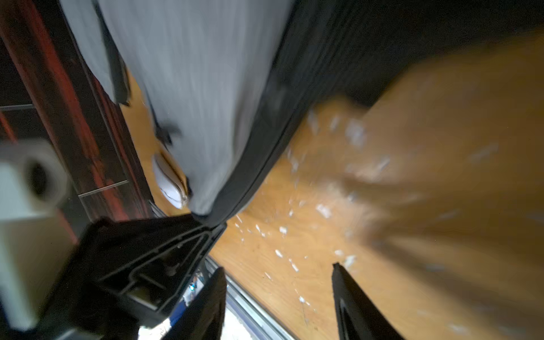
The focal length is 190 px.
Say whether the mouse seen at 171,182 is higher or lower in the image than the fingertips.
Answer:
higher
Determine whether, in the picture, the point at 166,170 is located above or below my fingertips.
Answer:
above
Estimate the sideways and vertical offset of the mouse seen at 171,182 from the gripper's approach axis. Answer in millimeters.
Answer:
left: 162 mm, down: 65 mm
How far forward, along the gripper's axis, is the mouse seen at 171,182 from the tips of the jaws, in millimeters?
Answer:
approx. 199 mm
